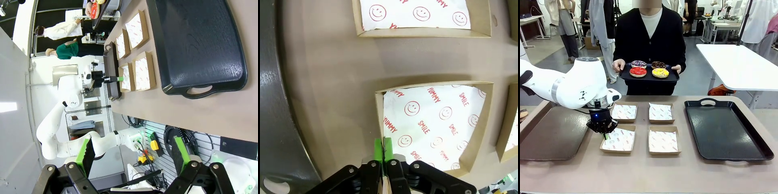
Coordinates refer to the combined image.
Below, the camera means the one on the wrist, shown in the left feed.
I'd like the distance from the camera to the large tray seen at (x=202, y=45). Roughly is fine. 12 inches.
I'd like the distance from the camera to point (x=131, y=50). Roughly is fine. 28 inches.
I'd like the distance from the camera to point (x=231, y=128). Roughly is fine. 11 inches.
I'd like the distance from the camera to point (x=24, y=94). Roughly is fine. 117 inches.
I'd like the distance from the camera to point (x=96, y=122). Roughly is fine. 164 inches.
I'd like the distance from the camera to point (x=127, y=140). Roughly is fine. 41 inches.
